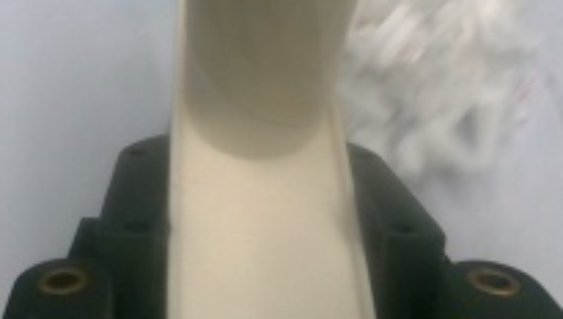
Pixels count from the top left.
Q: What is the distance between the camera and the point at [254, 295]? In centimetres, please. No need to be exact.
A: 8 centimetres
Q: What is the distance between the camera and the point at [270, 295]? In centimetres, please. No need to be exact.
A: 8 centimetres
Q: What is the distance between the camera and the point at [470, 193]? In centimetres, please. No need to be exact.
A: 20 centimetres
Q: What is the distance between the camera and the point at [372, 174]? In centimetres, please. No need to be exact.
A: 10 centimetres
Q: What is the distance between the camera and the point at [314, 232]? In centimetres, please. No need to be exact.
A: 9 centimetres
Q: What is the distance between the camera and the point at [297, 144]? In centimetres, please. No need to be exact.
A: 10 centimetres
